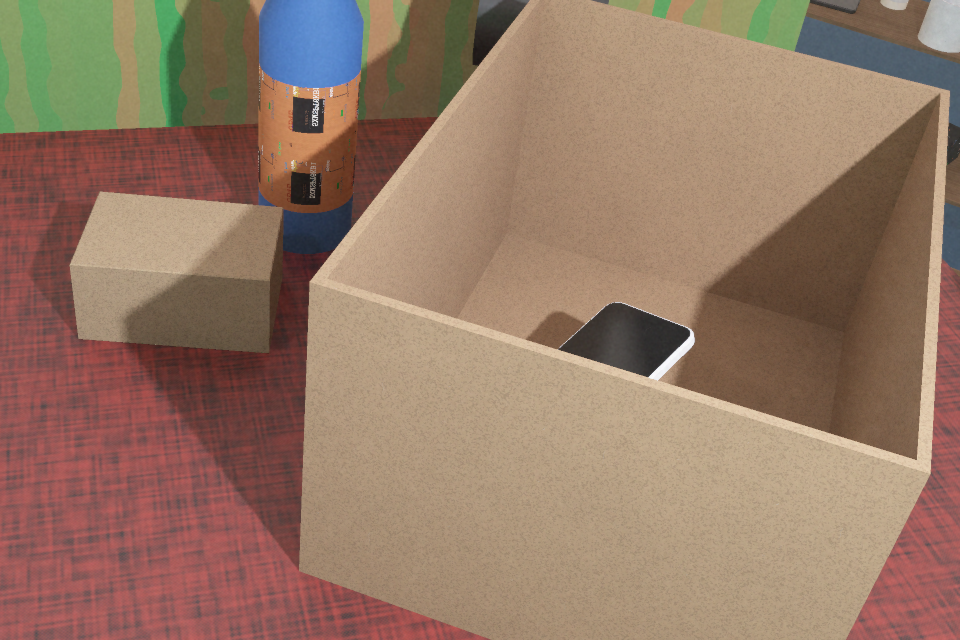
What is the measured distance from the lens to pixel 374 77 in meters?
1.178

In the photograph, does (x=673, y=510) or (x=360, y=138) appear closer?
(x=673, y=510)

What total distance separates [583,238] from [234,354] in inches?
12.11

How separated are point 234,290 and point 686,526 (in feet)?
1.248

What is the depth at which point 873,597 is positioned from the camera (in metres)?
0.760

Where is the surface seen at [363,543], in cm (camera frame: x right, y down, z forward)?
(-6.7, 12.8, 68.8)

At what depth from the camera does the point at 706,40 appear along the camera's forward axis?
0.864m

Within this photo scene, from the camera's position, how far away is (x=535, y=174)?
0.976 meters

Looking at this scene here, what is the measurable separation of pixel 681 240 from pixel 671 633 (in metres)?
0.400

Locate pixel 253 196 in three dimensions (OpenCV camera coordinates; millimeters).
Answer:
(-193, -105, 1022)

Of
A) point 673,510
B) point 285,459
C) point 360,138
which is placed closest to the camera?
point 673,510

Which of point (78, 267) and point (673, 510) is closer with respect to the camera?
point (673, 510)

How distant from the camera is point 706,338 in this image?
94.0cm

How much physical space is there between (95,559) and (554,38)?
0.491 m

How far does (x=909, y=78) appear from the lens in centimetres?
343.8

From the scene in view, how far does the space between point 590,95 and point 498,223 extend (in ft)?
0.418

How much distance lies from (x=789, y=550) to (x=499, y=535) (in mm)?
153

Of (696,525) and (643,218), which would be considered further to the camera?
(643,218)

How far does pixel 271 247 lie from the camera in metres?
0.857

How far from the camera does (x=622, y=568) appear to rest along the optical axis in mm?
631

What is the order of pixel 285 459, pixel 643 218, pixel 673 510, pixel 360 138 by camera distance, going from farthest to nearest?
pixel 360 138, pixel 643 218, pixel 285 459, pixel 673 510

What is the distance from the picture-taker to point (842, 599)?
0.593 metres

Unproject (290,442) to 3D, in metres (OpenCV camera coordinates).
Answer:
(-0.127, 0.082, 0.805)
